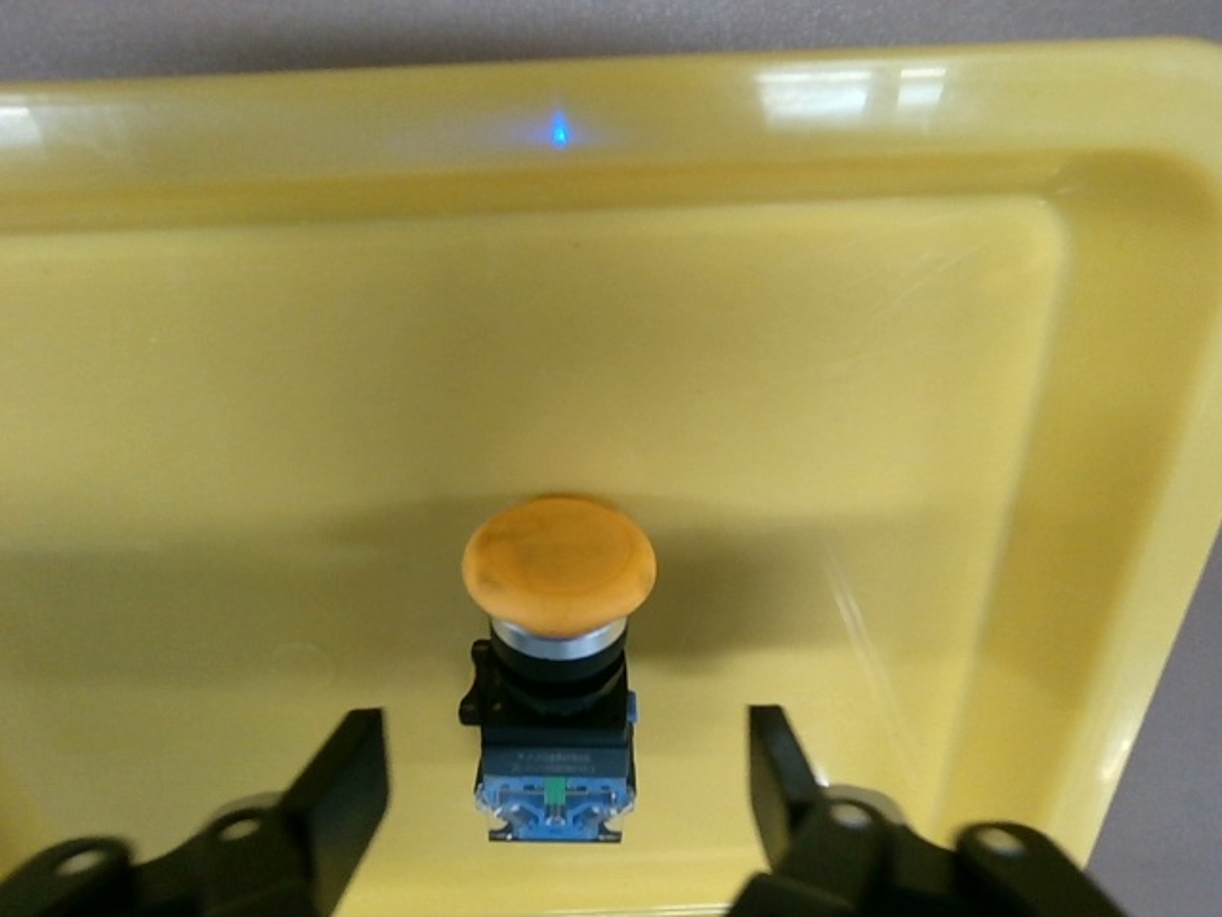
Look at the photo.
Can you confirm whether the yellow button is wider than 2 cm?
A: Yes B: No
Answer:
A
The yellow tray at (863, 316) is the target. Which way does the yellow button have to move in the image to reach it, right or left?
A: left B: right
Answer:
B
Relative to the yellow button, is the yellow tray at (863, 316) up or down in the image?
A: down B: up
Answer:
B
